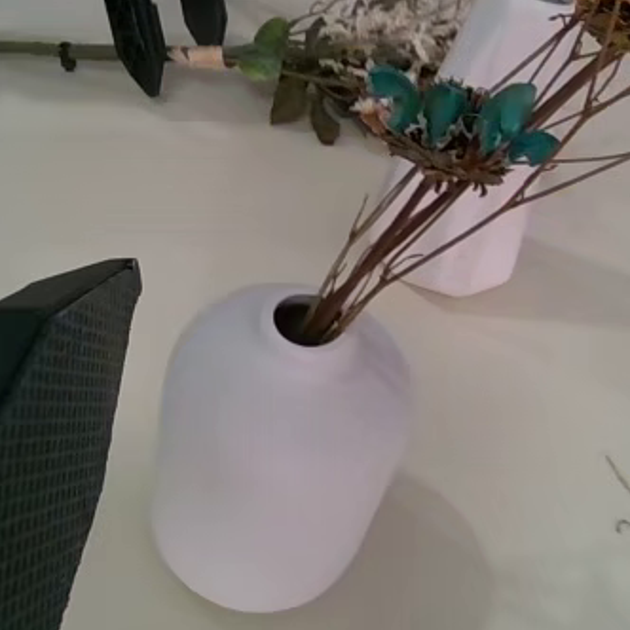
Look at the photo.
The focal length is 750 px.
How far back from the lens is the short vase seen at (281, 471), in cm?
19.7 cm
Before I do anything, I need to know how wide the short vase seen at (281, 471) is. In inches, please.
2.8 in
